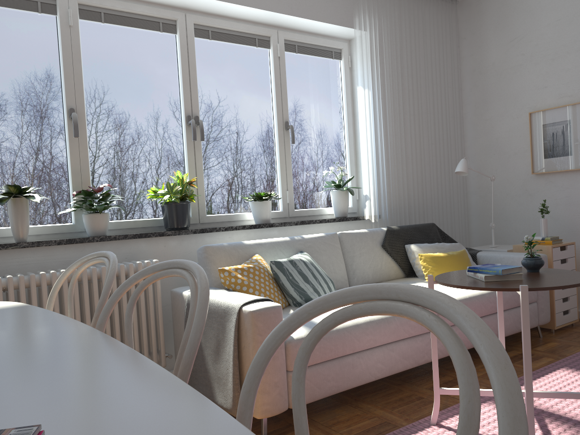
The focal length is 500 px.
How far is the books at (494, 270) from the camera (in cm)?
213.6
